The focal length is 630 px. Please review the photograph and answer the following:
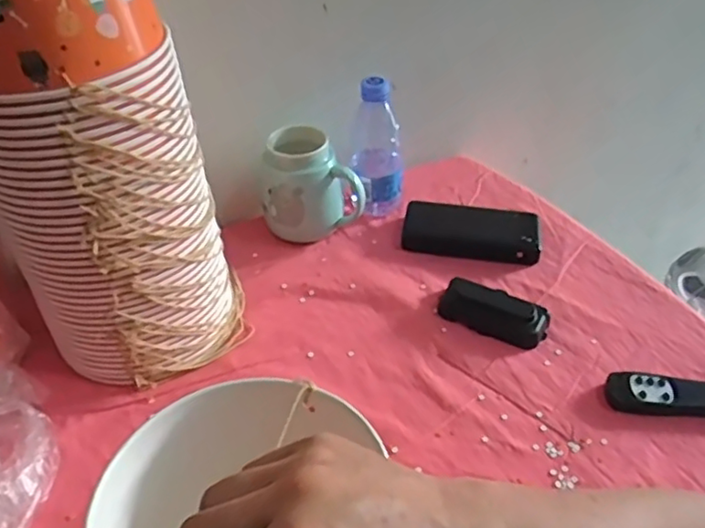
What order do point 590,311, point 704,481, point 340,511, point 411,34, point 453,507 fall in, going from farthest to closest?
point 411,34 → point 590,311 → point 704,481 → point 453,507 → point 340,511

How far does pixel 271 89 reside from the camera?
81.5cm

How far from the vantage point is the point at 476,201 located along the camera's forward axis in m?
0.80

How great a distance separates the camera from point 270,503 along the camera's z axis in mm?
260

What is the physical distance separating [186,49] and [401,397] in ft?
1.97

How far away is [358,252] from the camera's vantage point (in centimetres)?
71.4

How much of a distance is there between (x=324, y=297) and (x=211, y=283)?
0.12 m

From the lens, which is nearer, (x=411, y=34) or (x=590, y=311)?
(x=590, y=311)

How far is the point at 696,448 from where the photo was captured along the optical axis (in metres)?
0.52

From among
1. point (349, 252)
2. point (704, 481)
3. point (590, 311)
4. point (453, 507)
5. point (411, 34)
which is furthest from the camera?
point (411, 34)

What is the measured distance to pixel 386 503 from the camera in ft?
0.89

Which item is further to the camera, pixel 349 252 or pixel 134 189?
pixel 349 252

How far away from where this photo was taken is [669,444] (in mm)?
522

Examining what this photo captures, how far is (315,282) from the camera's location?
674 millimetres

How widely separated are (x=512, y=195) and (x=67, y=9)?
1.847 ft

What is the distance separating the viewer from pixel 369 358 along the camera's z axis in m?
0.60

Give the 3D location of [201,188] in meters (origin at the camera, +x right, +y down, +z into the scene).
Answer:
(-0.127, -0.064, 0.538)

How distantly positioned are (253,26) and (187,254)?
0.43m

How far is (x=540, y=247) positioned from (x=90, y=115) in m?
0.48

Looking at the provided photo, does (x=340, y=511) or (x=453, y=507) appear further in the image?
(x=453, y=507)

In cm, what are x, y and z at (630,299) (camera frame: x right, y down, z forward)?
(29.7, 3.8, 65.5)

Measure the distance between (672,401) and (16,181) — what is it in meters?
0.55

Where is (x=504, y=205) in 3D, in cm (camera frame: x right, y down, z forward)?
(19.6, -7.6, 80.2)
